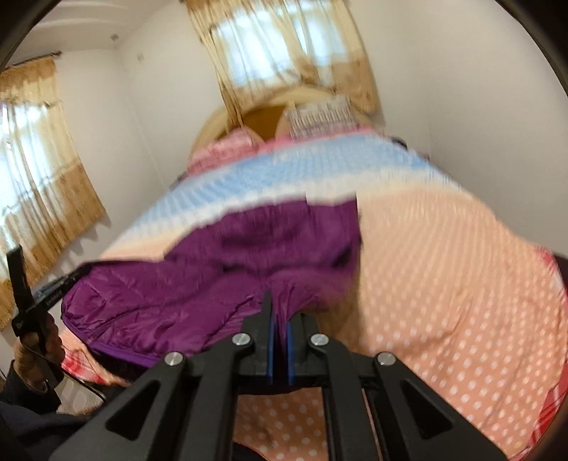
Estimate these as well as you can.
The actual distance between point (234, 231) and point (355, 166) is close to 58.3cm.
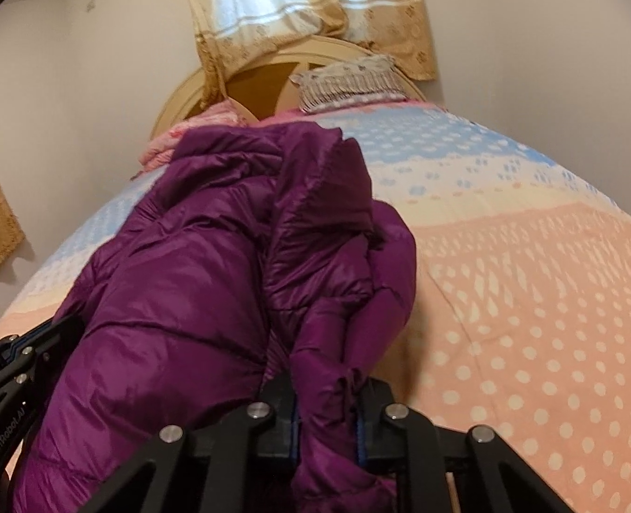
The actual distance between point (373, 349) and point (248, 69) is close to 178.4cm.
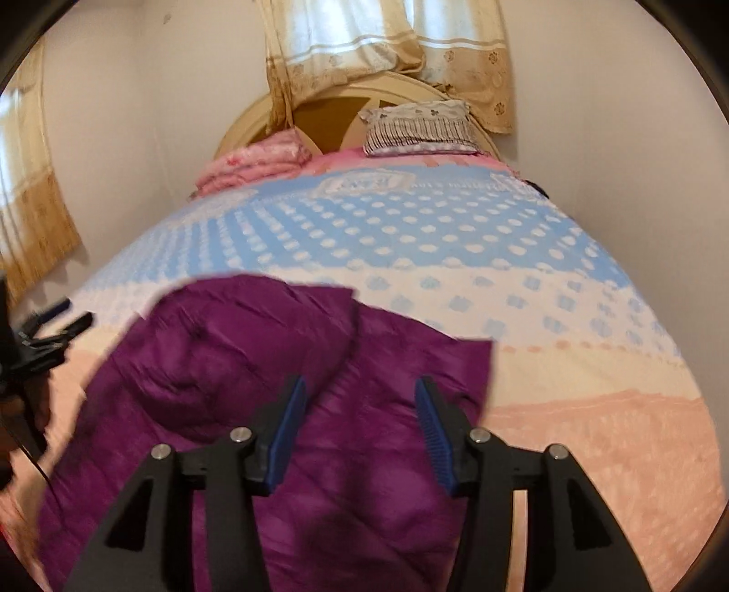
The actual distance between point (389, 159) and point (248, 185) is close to 62.5cm.
